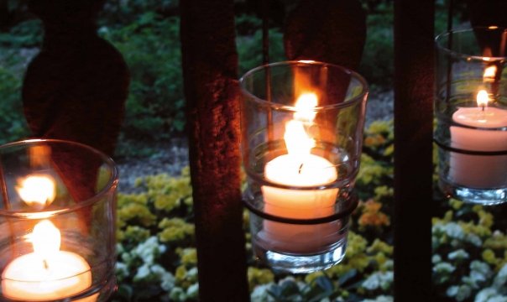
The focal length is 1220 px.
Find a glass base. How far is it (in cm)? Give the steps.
Location: (301, 259)
Endpoints: (256, 257), (344, 256)
Size in pixels = sqrt((344 - 256)**2 + (257 - 256)**2) = 88 px
True size ~ 4.9 cm
Distance from the camera = focal length * true size / size in pixels = 1220 * 4.9 / 88 = 67.9 cm
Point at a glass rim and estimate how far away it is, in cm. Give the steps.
Location: (311, 63)
Endpoints: (239, 83), (368, 88)
Size in pixels = sqrt((368 - 239)**2 + (88 - 83)**2) = 129 px
True size ~ 6.7 cm
Distance from the camera = focal length * true size / size in pixels = 1220 * 6.7 / 129 = 63.4 cm
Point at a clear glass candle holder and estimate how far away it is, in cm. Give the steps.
Location: (300, 160)
Endpoints: (297, 271), (304, 61)
Size in pixels = sqrt((304 - 297)**2 + (271 - 61)**2) = 210 px
True size ~ 11.3 cm
Distance from the camera = focal length * true size / size in pixels = 1220 * 11.3 / 210 = 65.6 cm
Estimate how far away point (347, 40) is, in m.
0.71
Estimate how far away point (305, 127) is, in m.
0.66
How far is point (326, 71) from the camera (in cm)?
67.4
